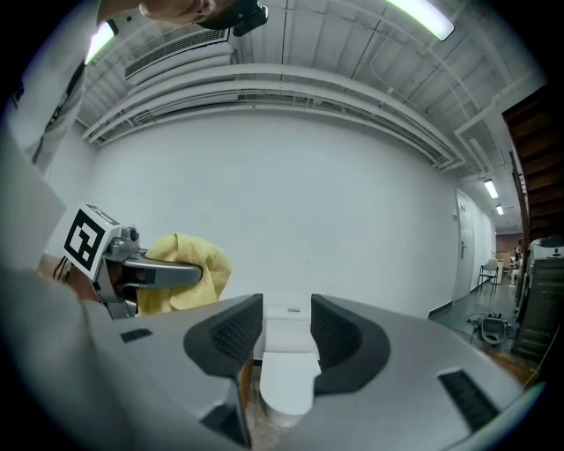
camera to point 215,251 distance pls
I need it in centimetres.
18.7 cm.
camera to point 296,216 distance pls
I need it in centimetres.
108.2 cm.
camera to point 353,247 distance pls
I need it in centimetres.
107.9 cm.
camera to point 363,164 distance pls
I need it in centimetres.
117.9 cm.
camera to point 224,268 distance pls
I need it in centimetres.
19.0 cm.
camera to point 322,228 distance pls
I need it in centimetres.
108.3 cm.
